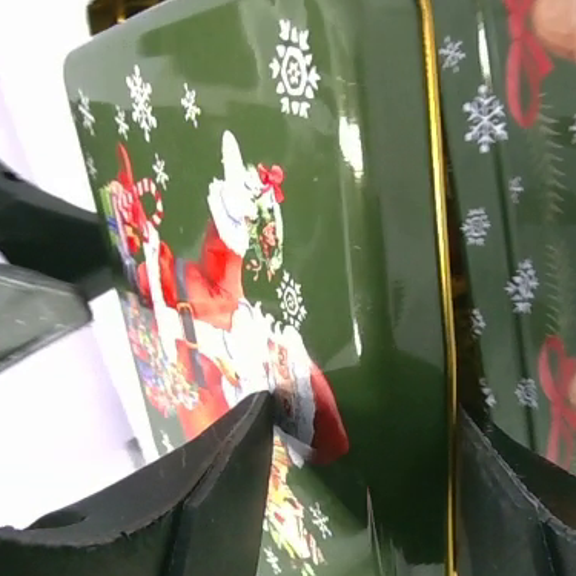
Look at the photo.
Are you pointing at the green tin seen at (254, 114) closely enough that the miss is under 30 mm?
No.
